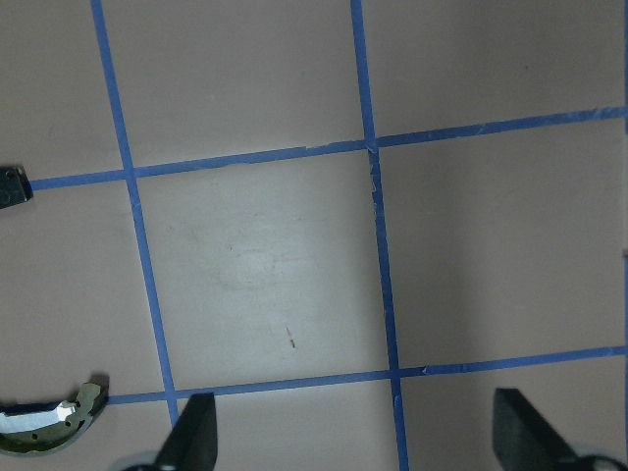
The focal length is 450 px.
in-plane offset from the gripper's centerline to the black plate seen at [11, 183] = Left: 314 mm, up: 77 mm.
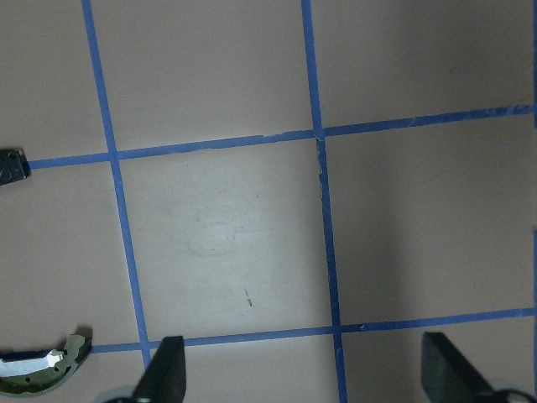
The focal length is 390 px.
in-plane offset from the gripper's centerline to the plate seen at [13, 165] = Left: 313 mm, up: 67 mm.
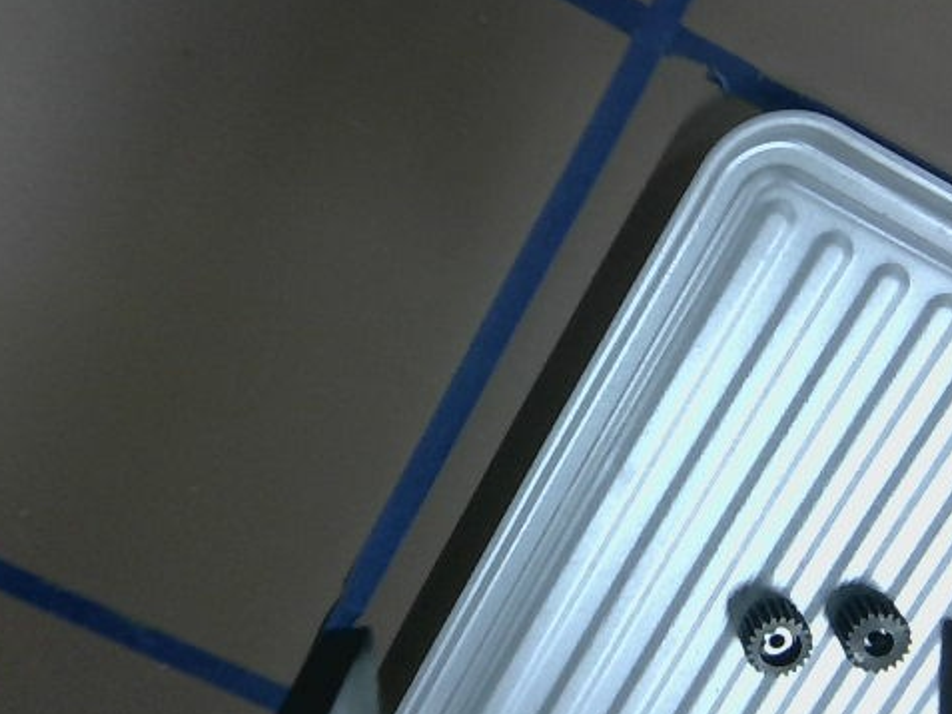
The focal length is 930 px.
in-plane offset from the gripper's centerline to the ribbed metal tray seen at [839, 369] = Right: 66 mm, up: 26 mm.
